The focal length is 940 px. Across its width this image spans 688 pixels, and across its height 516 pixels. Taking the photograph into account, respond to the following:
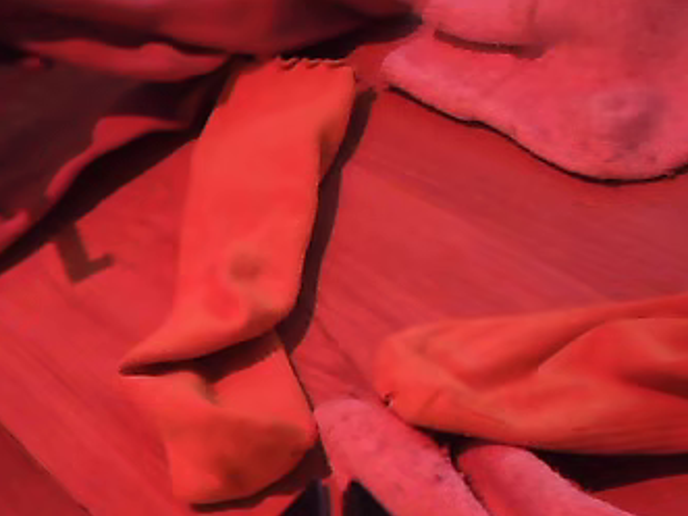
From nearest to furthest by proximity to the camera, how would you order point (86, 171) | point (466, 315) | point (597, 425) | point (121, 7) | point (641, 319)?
point (597, 425) → point (641, 319) → point (466, 315) → point (121, 7) → point (86, 171)

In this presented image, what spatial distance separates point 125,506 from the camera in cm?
31.5

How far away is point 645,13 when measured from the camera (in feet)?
1.258

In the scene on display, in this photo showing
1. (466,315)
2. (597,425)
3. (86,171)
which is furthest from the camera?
(86,171)

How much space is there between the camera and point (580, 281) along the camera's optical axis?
34.0cm

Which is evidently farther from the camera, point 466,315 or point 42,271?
point 42,271

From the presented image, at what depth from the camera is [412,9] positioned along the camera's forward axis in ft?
1.524

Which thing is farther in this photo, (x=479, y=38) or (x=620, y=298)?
(x=479, y=38)

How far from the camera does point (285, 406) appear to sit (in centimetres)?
31.4

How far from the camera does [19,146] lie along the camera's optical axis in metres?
0.450

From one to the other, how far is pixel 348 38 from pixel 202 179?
0.377 ft

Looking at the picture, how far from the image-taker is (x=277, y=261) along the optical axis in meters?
0.354

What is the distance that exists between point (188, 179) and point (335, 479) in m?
0.160

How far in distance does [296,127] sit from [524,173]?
0.314ft

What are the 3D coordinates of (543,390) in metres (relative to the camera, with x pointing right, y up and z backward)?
(0.062, -0.041, -0.290)

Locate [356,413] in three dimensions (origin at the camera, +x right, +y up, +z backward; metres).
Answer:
(0.004, -0.047, -0.283)

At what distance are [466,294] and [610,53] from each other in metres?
0.122

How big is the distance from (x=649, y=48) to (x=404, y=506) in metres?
0.225

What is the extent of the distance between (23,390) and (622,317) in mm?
222

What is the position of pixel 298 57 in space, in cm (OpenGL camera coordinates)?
(-2.2, 9.4, -44.8)

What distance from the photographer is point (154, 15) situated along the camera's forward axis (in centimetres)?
39.3

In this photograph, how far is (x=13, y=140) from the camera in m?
0.454

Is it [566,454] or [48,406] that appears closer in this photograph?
[566,454]
